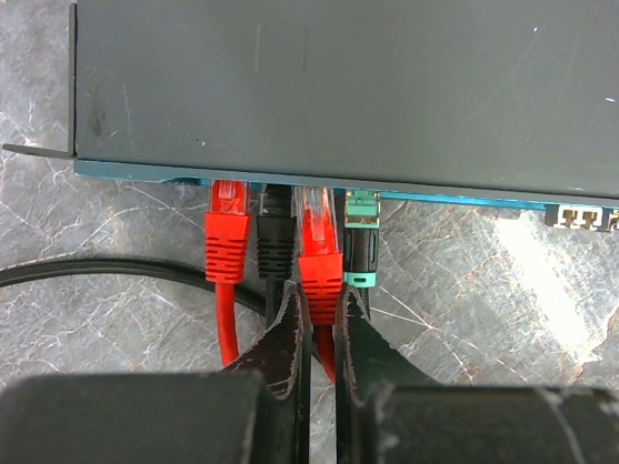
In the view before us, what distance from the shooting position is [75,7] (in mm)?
120

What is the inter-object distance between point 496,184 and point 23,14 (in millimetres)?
174

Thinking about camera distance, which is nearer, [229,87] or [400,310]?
[229,87]

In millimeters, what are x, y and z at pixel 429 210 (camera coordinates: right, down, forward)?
(45, -8, 162)

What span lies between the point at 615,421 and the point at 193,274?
0.150m

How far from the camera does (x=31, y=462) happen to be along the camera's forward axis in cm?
3.1

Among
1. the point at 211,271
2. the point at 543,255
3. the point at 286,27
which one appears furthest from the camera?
the point at 543,255

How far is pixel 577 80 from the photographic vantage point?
115 millimetres

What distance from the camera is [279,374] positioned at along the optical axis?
7.6 centimetres

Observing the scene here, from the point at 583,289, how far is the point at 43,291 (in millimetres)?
209

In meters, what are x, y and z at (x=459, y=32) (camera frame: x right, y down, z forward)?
(0.040, -0.054, 0.116)

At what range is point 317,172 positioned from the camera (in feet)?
0.394

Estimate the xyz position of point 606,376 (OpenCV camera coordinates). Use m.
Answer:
(0.118, 0.058, 0.164)

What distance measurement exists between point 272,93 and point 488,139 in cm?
6.0

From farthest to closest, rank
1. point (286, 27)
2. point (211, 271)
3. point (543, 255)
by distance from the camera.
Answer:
point (543, 255), point (211, 271), point (286, 27)

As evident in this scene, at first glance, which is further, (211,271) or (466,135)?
(211,271)

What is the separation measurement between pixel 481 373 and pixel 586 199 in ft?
0.269

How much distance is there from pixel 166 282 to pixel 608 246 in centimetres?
17.1

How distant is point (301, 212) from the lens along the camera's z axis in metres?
0.134

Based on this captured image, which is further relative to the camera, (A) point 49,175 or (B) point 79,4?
(A) point 49,175

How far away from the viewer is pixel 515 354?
16.5cm

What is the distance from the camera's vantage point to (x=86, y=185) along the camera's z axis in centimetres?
16.7

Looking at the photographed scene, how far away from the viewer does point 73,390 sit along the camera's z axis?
34mm
